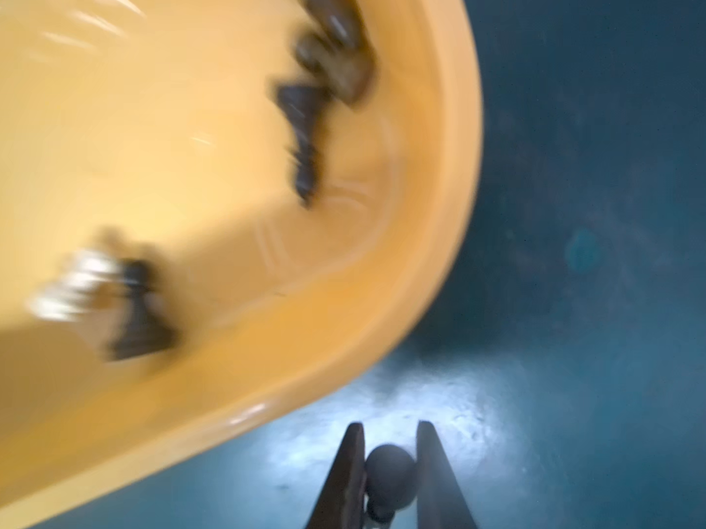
Compute the depth of the dark pawn at (391, 472) in camera coordinates.
Answer: 8.3 centimetres.
Compute the depth of the spot at pixel (122, 381) in camera coordinates.
Answer: 14.1 centimetres.
Compute the depth of the spot at pixel (40, 298) in camera coordinates.
Answer: 14.7 centimetres.
Compute the depth of the spot at pixel (1, 1) in camera coordinates.
Answer: 13.8 centimetres.
Compute the depth of the spot at pixel (380, 196) in camera coordinates.
Answer: 11.8 centimetres.
